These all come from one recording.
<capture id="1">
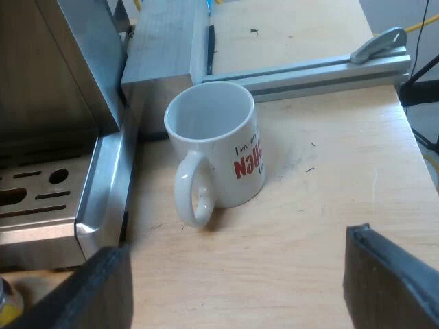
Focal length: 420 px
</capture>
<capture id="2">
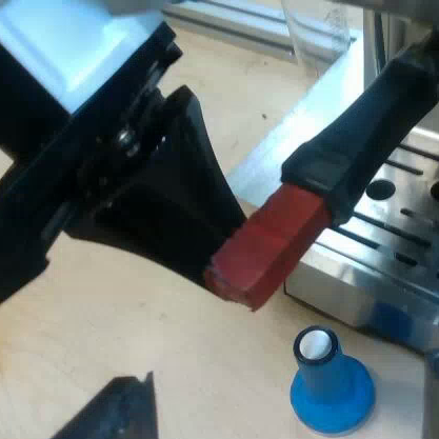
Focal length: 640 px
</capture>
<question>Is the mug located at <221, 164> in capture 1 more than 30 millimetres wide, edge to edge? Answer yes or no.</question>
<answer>Yes.</answer>
